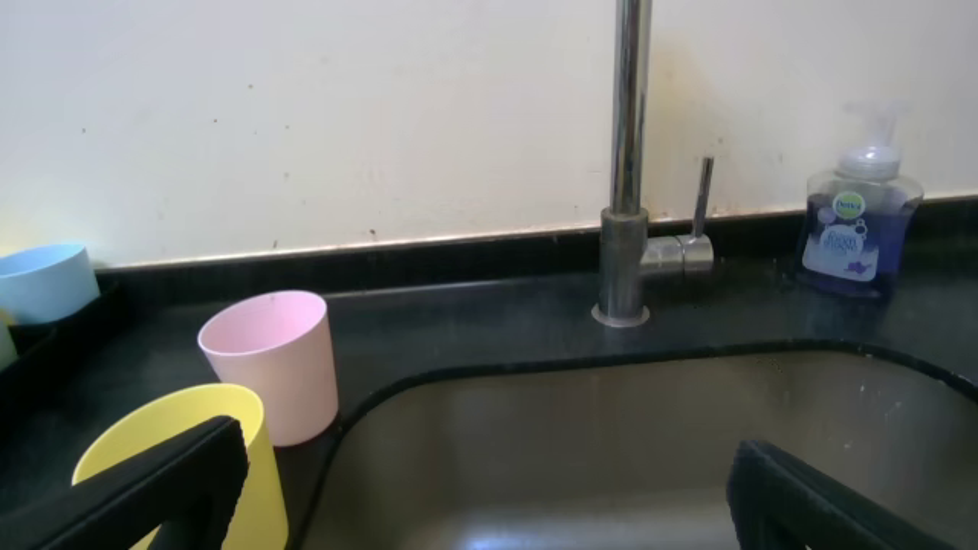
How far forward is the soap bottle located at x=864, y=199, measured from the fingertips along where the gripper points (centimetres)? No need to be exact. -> 31
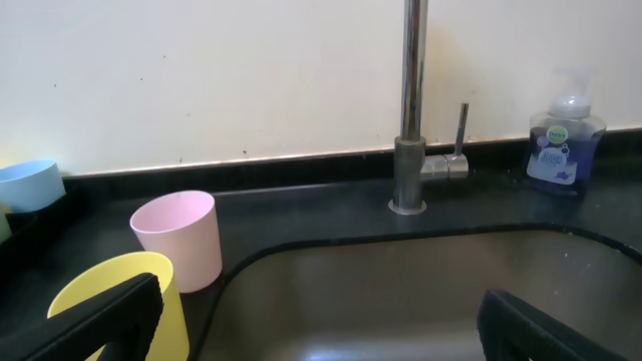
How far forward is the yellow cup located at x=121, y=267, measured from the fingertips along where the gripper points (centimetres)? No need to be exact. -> 12
